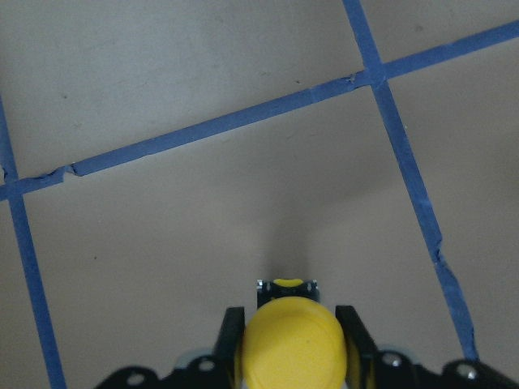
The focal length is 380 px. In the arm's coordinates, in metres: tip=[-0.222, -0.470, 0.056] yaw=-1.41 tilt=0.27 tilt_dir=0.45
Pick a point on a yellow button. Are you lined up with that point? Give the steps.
Yellow button: at (294, 344)
Spot straight below the gripper: (288, 330)
Offset right in the image ~ 0.002 m
Offset up in the image ~ 0.000 m
Image right, in the arm's axes = (cos(yaw), sin(yaw)) = (cos(-1.41), sin(-1.41)) = (0.160, -0.987)
Image up, in the arm's axes = (-sin(yaw), cos(yaw)) = (0.987, 0.160)
Move = offset right * image right + offset up * image up = 0.002 * (0.160, -0.987) + 0.000 * (0.987, 0.160) = (0.000, -0.002) m
Goal = tip + move = (-0.222, -0.470) + (0.000, -0.002) = (-0.222, -0.472) m
Distance to move = sqrt(0.000**2 + (-0.002)**2) = 0.002 m
Lined up (within 0.02 m)? 0.002 < 0.02, so yes
